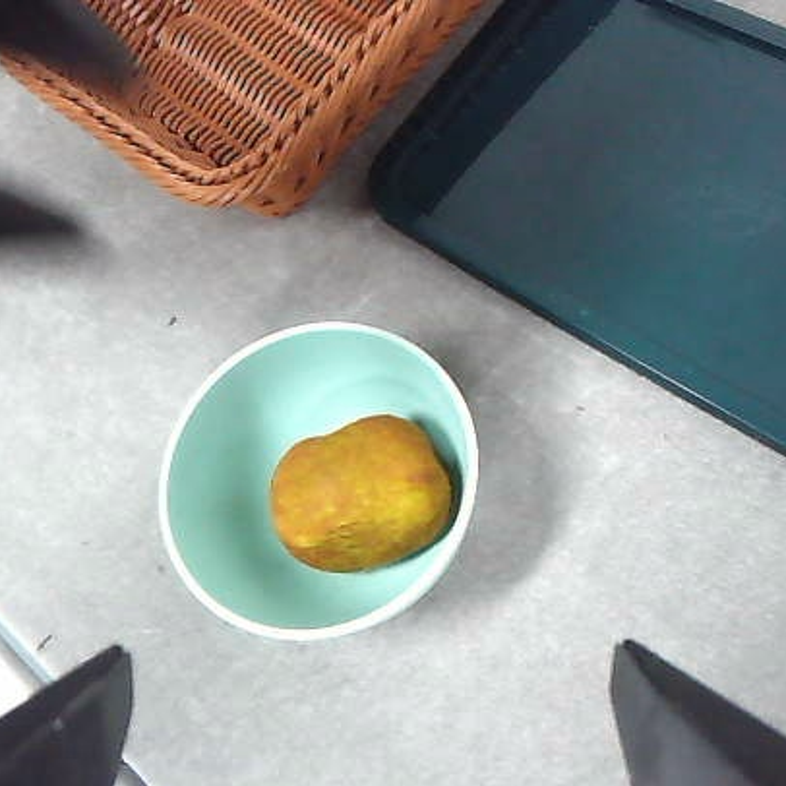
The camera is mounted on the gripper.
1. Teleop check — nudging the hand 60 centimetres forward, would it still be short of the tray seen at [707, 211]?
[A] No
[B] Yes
[A] No
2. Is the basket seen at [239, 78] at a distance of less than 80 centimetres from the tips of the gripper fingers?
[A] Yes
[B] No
[A] Yes
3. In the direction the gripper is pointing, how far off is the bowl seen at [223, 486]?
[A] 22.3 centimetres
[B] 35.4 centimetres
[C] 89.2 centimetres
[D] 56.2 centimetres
[A] 22.3 centimetres
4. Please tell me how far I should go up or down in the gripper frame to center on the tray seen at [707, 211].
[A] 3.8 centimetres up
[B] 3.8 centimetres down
[A] 3.8 centimetres up
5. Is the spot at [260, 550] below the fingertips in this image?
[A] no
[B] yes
[A] no
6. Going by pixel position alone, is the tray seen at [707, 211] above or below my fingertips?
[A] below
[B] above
[B] above
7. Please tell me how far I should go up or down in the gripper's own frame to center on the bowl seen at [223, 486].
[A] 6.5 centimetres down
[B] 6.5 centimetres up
[A] 6.5 centimetres down
